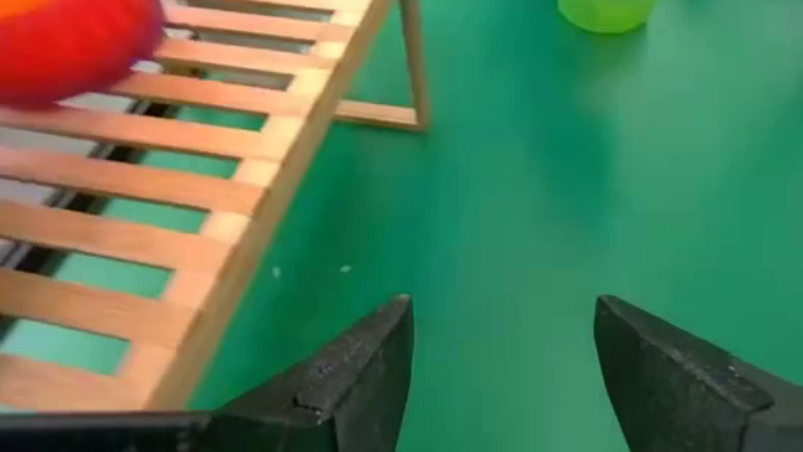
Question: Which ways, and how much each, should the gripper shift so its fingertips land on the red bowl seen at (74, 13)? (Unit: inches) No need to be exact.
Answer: left: 7, up: 3 and forward: 5

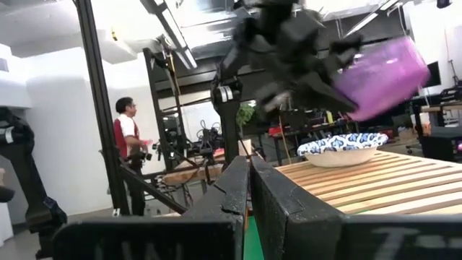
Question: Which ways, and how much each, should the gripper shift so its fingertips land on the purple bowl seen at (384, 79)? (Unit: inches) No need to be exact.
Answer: right: 6, up: 1 and forward: 7

